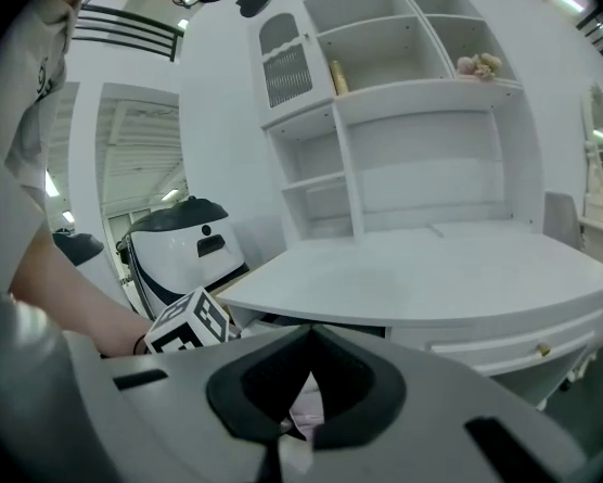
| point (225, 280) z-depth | 82 centimeters |
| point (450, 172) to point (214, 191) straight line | 148 centimeters |
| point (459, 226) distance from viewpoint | 50 centimeters |
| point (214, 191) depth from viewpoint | 118 centimeters |
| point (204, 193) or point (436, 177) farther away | point (204, 193) |
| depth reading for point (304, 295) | 31 centimeters |
